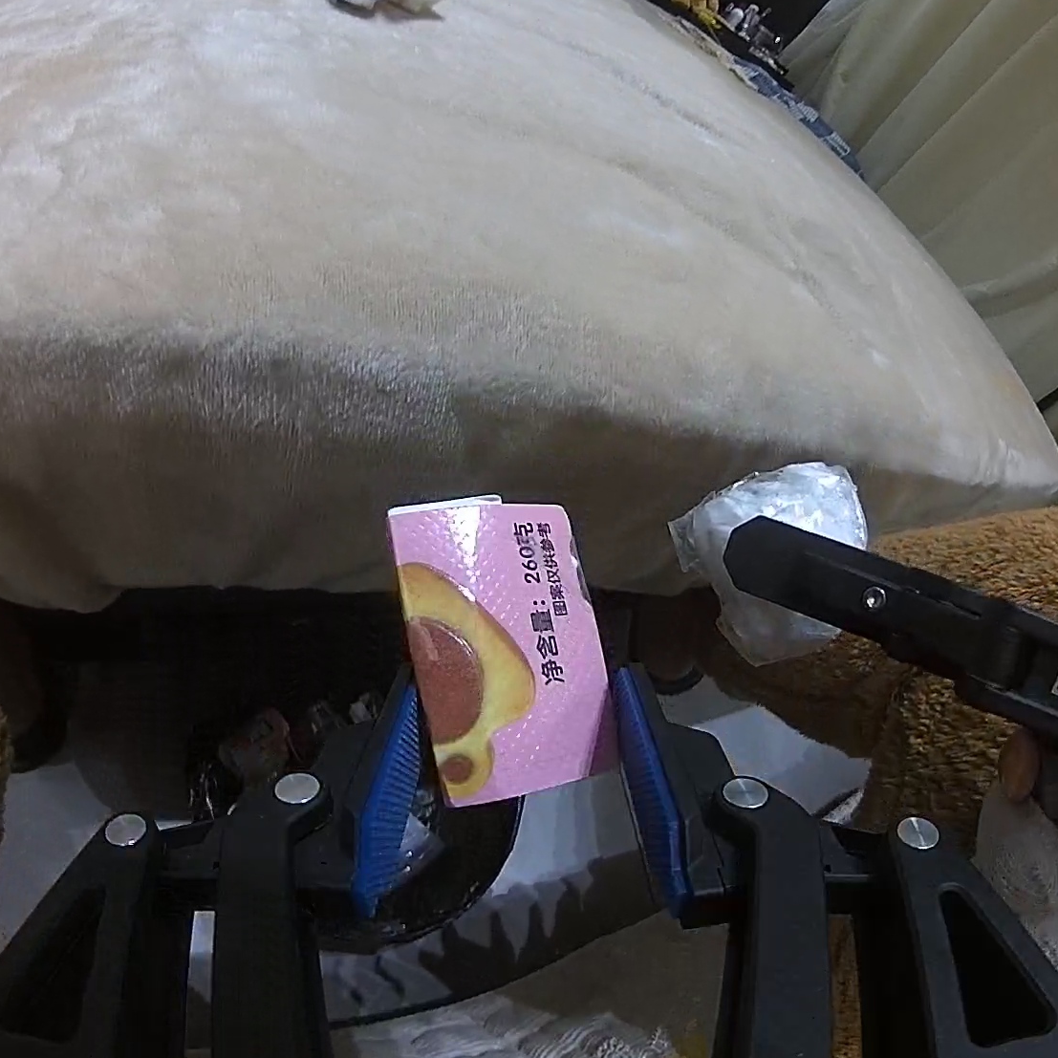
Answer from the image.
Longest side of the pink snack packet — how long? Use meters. My estimate is 0.060 m.
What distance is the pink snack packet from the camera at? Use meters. 0.112 m or so.
